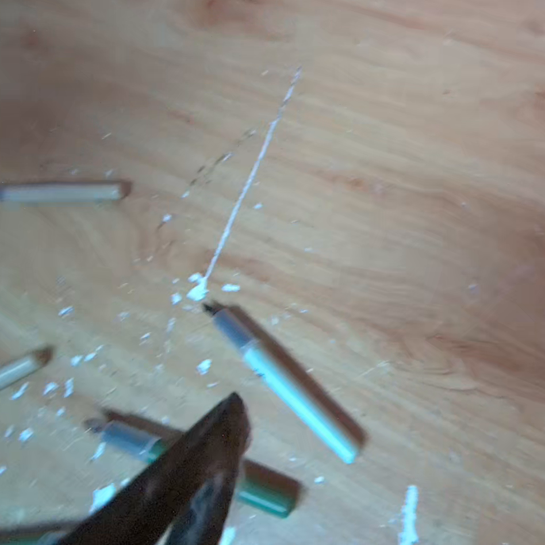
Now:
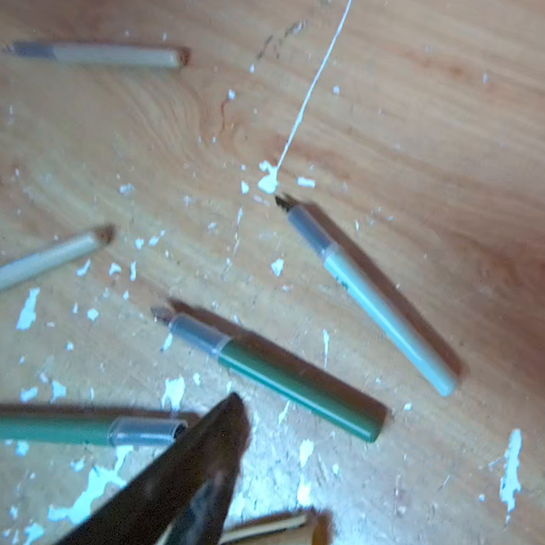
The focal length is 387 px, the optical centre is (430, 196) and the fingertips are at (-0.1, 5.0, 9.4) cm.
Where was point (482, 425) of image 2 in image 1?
[383, 486]
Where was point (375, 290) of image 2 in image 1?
[289, 376]
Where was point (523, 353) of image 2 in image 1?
[415, 415]
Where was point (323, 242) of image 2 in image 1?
[244, 339]
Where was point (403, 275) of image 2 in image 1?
[314, 359]
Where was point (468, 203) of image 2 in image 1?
[367, 291]
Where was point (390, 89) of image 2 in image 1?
[302, 202]
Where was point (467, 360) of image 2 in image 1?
[368, 428]
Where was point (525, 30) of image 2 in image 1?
[409, 147]
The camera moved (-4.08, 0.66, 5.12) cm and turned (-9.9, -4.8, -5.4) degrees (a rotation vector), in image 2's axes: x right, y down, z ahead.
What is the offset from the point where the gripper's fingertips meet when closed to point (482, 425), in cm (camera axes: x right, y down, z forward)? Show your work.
Match in image 1: (383, 486)
Lens distortion: small
Corrected for the turn = (383, 486) rotated by (9.9, 4.8, 5.4) degrees = (398, 387)
Disparity in x = 398 - 482 = -84 px
Pixels from centre = 398 - 430 = -32 px
Depth = (focal length * move right - pixels from centre * move ahead) / disparity = (387 * (-4.08) - (-32) * 5.12) / (-84) = (-1578.96 - (-163.84)) / (-84) = -1415.12 / (-84) = 16.8 cm
Right of the camera ~ 2.3 cm
Down from the camera ~ 9.3 cm
From the fingertips = (right, down, depth) - fingertips = (2.3, 9.3, 16.8) - (-0.1, 5.0, 9.4) = (2.4, 4.3, 7.4) cm
Between the fingers? no
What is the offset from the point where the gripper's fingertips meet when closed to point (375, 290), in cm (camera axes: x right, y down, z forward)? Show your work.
Match in image 1: (289, 376)
Lens distortion: small
Corrected for the turn = (289, 376) rotated by (9.9, 4.8, 5.4) degrees = (320, 285)
Disparity in x = 320 - 375 = -55 px
Pixels from centre = 320 - 430 = -110 px
Depth = (focal length * move right - pixels from centre * move ahead) / disparity = (387 * (-4.08) - (-110) * 5.12) / (-55) = (-1578.96 - (-563.2)) / (-55) = -1015.76 / (-55) = 18.5 cm
Right of the camera ~ -2.6 cm
Down from the camera ~ 4.2 cm
From the fingertips = (right, down, depth) - fingertips = (-2.6, 4.2, 18.5) - (-0.1, 5.0, 9.4) = (-2.5, -0.8, 9.1) cm
Between the fingers? no
